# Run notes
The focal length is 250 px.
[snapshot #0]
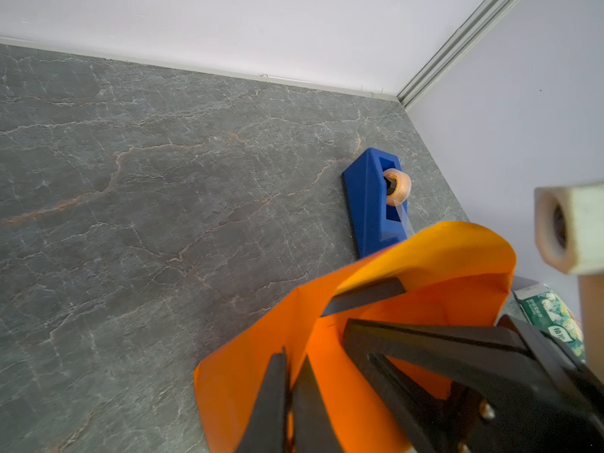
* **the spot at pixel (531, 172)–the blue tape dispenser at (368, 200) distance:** 41.5cm.
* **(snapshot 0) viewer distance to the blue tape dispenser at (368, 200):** 35.9cm.
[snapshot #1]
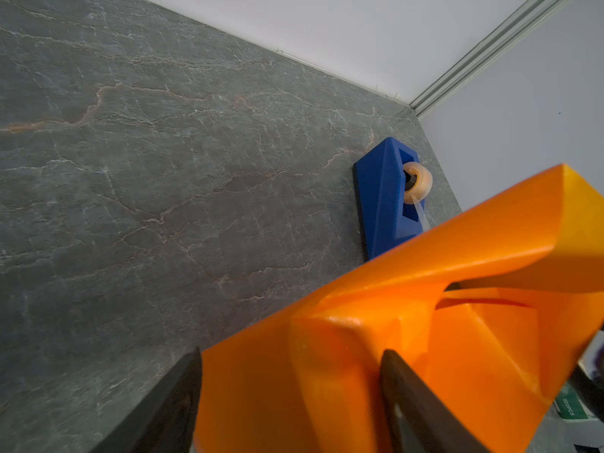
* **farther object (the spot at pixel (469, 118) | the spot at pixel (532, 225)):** The spot at pixel (469, 118).
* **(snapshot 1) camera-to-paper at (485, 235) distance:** 9.3cm.
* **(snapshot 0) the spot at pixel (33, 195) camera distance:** 20.5cm.
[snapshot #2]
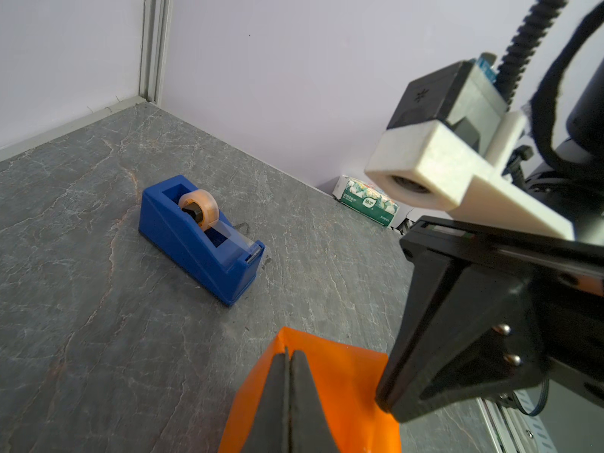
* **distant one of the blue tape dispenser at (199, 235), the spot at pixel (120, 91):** The spot at pixel (120, 91).
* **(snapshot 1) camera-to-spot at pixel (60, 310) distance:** 14.4cm.
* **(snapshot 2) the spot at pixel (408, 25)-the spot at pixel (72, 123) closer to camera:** The spot at pixel (72, 123).
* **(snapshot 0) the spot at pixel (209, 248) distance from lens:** 26.5cm.
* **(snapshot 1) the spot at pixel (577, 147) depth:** 49.2cm.
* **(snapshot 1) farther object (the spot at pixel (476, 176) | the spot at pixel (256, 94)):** The spot at pixel (476, 176).
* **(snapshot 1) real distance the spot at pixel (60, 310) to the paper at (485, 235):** 22.0cm.
